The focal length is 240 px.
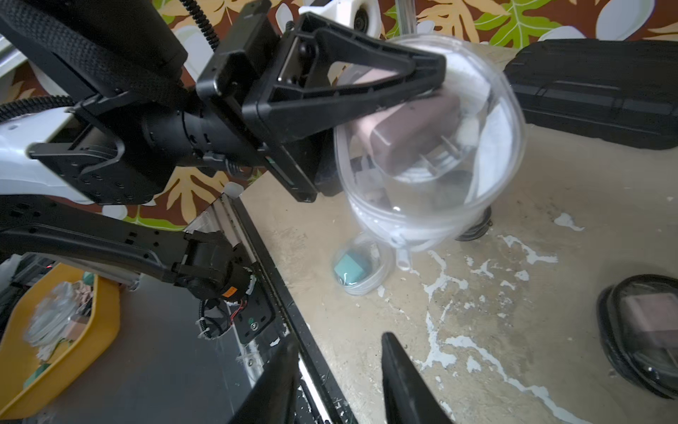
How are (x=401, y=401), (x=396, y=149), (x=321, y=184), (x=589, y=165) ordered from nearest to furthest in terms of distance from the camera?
(x=401, y=401) → (x=396, y=149) → (x=321, y=184) → (x=589, y=165)

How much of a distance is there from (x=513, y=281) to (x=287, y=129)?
0.35m

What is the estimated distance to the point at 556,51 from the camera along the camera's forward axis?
402 millimetres

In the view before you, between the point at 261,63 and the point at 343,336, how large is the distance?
1.156 ft

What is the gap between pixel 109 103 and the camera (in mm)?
138

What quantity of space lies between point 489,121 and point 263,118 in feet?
0.32

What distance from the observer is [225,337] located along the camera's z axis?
1.421 feet

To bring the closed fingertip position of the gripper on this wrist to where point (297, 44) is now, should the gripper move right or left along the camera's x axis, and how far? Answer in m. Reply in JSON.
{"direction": "left", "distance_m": 0.021}

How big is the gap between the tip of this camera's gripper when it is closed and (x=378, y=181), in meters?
0.07

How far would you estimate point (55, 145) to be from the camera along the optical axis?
0.16 meters

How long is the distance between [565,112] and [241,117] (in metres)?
0.48

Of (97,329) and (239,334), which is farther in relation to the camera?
(97,329)

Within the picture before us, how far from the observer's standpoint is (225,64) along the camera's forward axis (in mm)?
105

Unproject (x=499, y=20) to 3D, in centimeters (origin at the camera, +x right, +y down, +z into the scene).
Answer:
(37.4, -41.1, 54.8)

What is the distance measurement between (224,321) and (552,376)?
486 millimetres

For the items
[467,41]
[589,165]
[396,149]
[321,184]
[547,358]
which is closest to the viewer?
[396,149]

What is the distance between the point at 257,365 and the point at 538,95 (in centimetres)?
60.6

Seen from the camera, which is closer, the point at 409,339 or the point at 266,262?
the point at 409,339

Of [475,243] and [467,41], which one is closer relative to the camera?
[475,243]

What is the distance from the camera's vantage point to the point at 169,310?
1.713ft

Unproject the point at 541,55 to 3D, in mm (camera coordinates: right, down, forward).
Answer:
(353, -252, 410)

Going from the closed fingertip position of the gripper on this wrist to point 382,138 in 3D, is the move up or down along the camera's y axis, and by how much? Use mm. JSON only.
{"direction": "up", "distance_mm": 80}

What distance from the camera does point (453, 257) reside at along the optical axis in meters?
0.36

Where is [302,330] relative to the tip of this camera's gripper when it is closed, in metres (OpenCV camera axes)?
(-0.058, 0.133, 0.299)

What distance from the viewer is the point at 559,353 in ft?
0.88

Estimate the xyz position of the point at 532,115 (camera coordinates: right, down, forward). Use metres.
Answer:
(0.335, -0.154, 0.408)

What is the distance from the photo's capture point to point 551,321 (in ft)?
0.93
